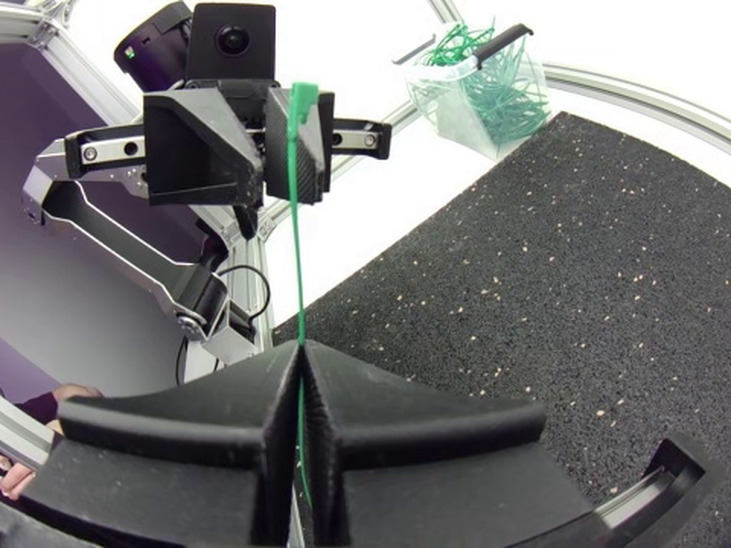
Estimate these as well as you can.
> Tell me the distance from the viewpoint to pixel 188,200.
Approximately 0.131 m.
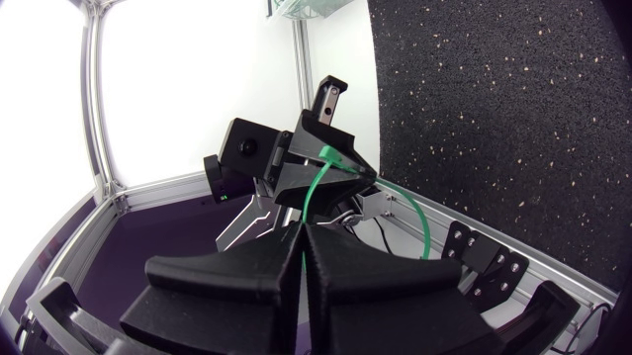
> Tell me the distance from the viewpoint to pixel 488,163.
Approximately 0.261 m.
